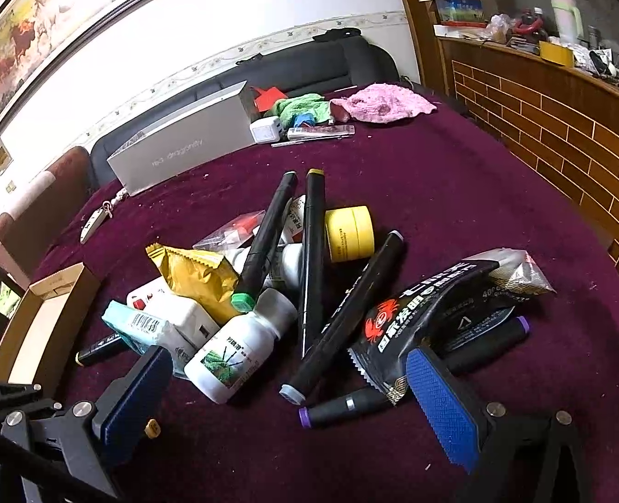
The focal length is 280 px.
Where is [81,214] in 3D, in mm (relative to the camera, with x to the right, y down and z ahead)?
(-575, -107, 549)

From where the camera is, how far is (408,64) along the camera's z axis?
1.352m

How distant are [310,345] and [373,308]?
44mm

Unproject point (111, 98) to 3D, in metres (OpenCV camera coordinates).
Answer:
(-1.192, -0.982, 1.254)

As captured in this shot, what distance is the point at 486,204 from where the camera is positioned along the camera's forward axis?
22.1cm

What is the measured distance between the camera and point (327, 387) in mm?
150

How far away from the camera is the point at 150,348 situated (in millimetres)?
88

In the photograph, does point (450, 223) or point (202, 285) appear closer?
point (202, 285)

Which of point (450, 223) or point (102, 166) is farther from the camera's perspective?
point (102, 166)

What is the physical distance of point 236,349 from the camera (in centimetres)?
15.2

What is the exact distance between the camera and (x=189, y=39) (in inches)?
45.70

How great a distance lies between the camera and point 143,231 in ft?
1.186

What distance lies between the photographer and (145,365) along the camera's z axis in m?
0.079

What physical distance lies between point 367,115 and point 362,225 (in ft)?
0.861

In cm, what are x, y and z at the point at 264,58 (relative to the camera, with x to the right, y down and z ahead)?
(-21.6, -103.2, 124.5)

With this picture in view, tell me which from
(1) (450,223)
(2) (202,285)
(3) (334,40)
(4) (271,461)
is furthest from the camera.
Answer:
(3) (334,40)

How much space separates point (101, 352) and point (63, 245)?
0.442 metres

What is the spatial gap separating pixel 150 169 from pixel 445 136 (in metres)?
0.485

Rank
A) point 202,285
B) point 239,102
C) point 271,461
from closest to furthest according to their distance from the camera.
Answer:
point 271,461
point 202,285
point 239,102

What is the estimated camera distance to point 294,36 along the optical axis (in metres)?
1.257

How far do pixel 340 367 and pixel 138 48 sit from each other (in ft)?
6.104

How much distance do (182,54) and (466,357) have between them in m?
1.789
